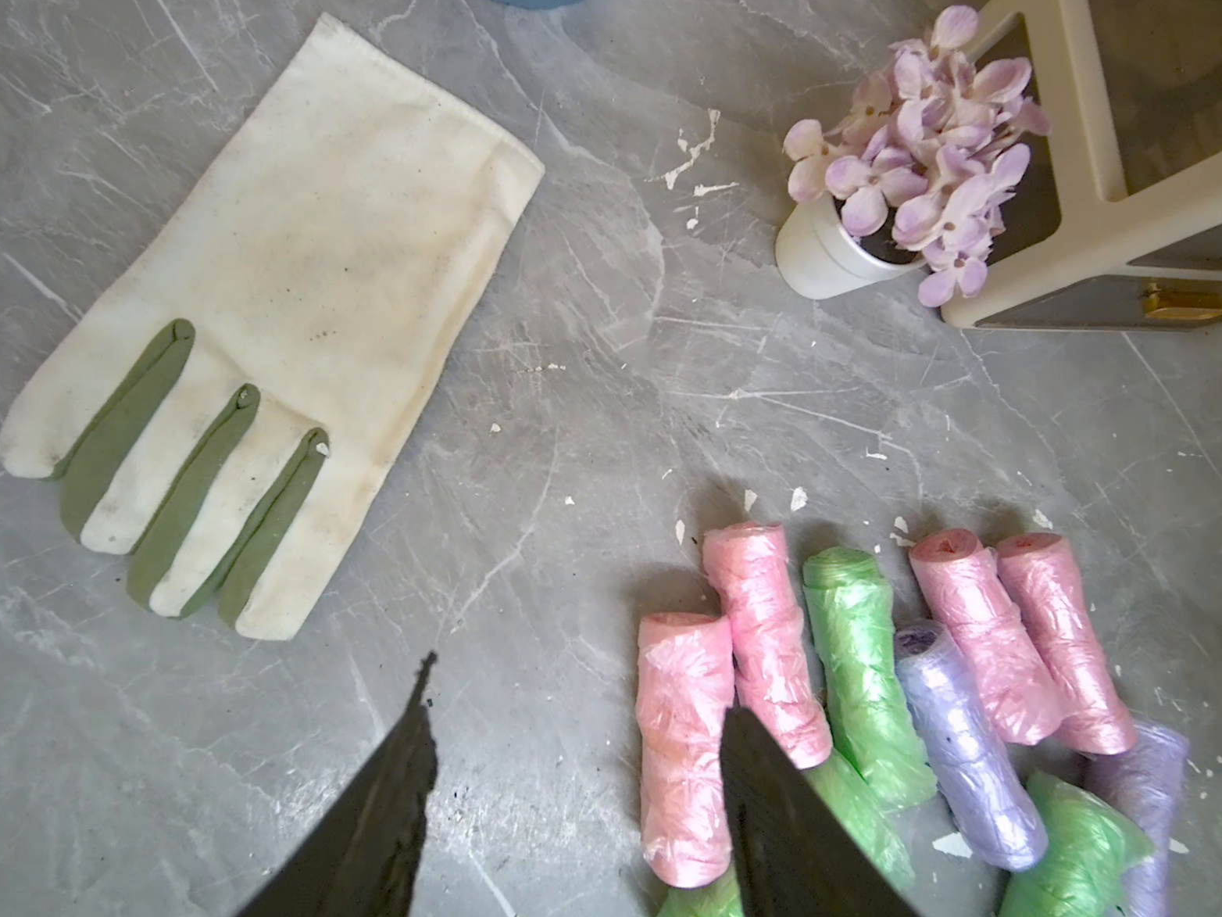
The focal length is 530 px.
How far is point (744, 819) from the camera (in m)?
0.08
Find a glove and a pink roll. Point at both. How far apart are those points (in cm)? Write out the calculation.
Glove: pixel (219, 410), depth ≈ 22.4 cm
Pink roll: pixel (954, 567), depth ≈ 26.8 cm
Gap in the image plane ≈ 35.2 cm
Depth gap = 26.8 − 22.4 = 4.4 cm
Straight-line distance = √(gap in the image plane² + depth gap²) = √(35.2² + 4.4²) = 35.5 cm
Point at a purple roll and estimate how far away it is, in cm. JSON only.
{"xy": [996, 814], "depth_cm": 25.3}
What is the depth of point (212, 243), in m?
0.23
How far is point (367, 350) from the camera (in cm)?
24.0
